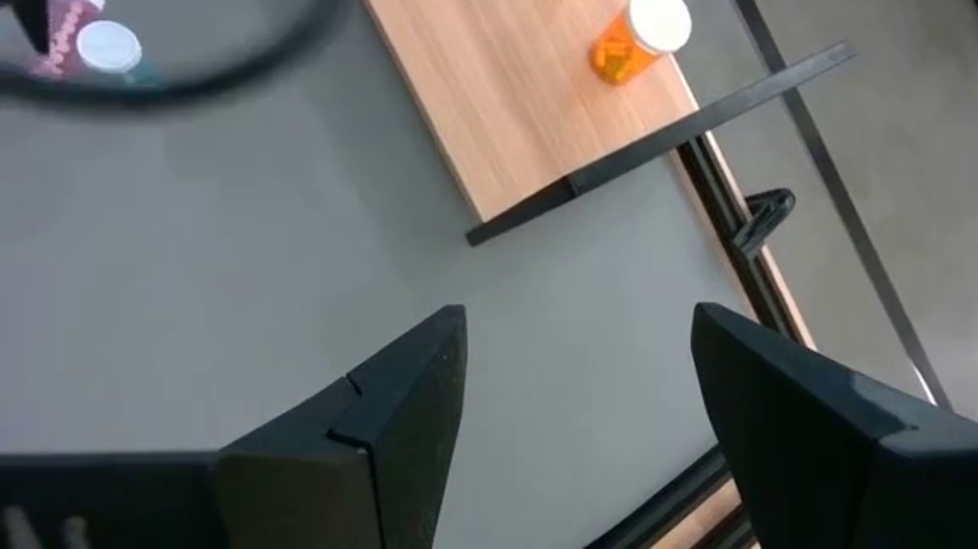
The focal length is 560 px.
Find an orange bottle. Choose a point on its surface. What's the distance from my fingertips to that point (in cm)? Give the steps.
Where the fingertips would meet: at (594, 335), depth ~ 10.9 cm
Orange bottle: at (648, 31), depth ~ 34.4 cm
Forward = object depth - fingertip depth = 34.4 - 10.9 = 23.5 cm
Right of the fingertips ~ 5.7 cm
Down from the fingertips ~ -14.8 cm
Total distance = sqrt(forward**2 + right**2 + down**2) = sqrt(23.5**2 + 5.7**2 + (-14.8)**2) = 28.4 cm
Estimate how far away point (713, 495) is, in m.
0.422
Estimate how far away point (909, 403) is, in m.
0.066
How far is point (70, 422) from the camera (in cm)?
30.5
